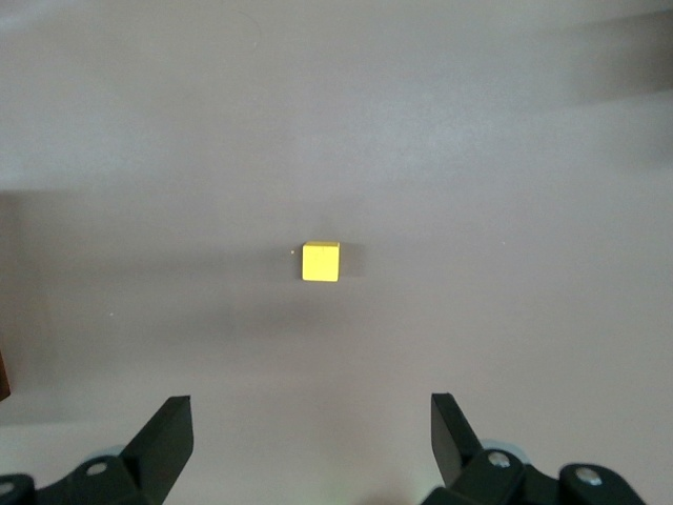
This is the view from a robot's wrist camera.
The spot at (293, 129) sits 58.6cm from the camera.
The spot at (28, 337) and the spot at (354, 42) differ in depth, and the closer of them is the spot at (354, 42).
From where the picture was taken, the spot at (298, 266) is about 62.4cm away.
